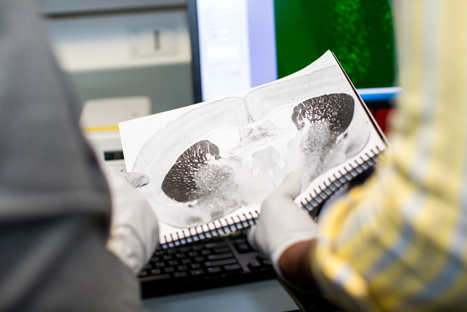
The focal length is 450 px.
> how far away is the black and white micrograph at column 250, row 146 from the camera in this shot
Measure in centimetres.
roughly 62.7 cm
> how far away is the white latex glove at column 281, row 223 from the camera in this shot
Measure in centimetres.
roughly 50.9 cm
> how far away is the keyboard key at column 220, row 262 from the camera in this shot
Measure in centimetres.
roughly 62.2 cm
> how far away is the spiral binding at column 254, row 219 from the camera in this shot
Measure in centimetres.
roughly 57.7 cm
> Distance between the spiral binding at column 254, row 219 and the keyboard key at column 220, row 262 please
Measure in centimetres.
roughly 9.1 cm
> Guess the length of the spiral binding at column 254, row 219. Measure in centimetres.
roughly 28.7 cm
